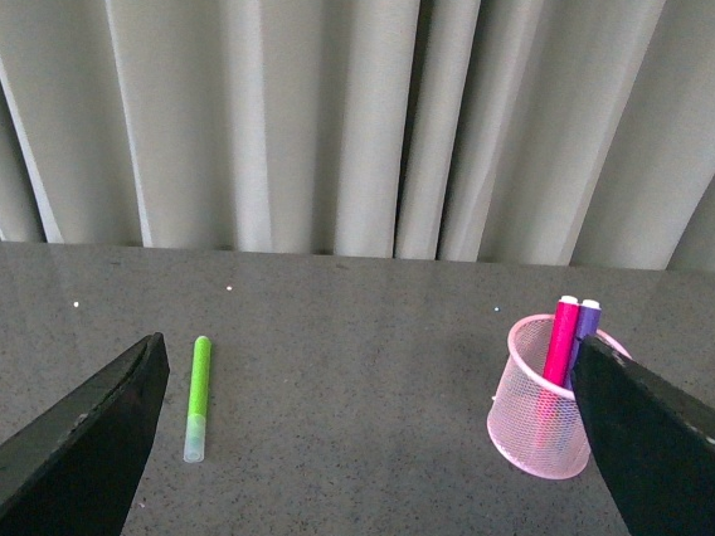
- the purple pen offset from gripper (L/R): right by 187 millimetres
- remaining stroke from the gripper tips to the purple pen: 215 millimetres
